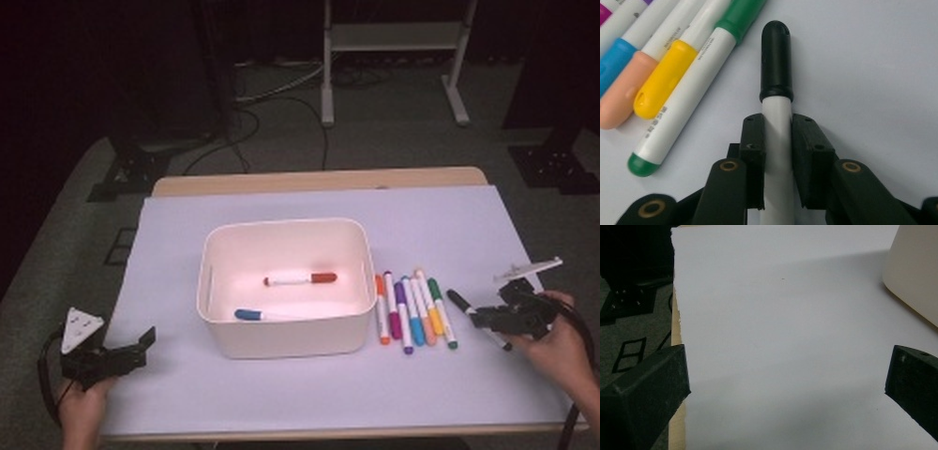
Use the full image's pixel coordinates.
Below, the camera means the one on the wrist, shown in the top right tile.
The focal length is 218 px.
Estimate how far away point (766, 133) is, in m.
0.092
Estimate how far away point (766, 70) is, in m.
0.096
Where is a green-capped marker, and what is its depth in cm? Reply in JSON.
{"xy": [694, 86], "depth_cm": 11.8}
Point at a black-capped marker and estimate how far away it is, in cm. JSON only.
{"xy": [776, 59], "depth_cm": 9.6}
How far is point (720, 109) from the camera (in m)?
0.126
